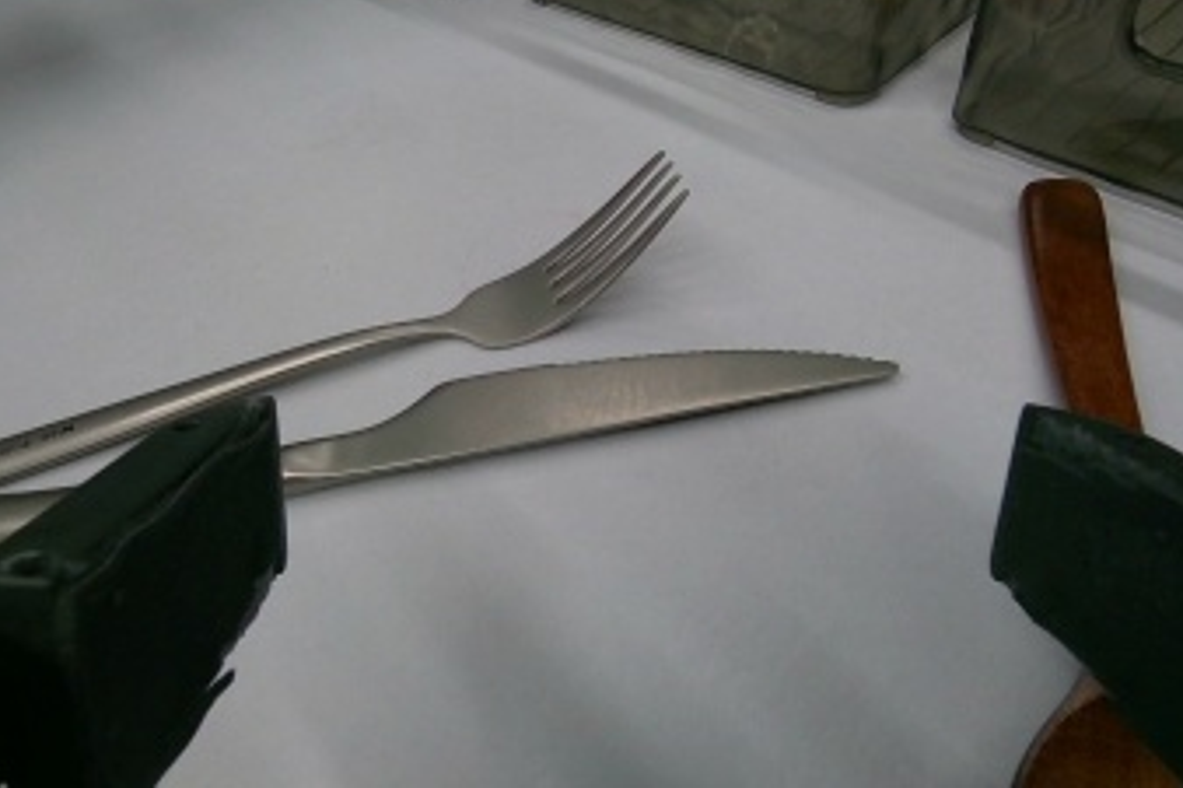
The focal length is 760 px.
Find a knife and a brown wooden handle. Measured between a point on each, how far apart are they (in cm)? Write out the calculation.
Knife: pixel (495, 411), depth ≈ 16.4 cm
Brown wooden handle: pixel (1062, 211), depth ≈ 16.8 cm
Offset across the image ≈ 13.3 cm
Depth offset = 16.8 - 16.4 = 0.4 cm
Total distance = √(offset across the image² + depth offset²) = √(13.3² + 0.4²) = 13.3 cm
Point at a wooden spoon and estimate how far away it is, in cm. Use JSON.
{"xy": [1086, 754], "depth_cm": 10.7}
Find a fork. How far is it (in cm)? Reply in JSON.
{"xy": [519, 306], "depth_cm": 18.5}
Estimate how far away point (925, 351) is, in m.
0.158
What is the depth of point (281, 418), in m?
0.179
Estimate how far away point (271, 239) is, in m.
0.225
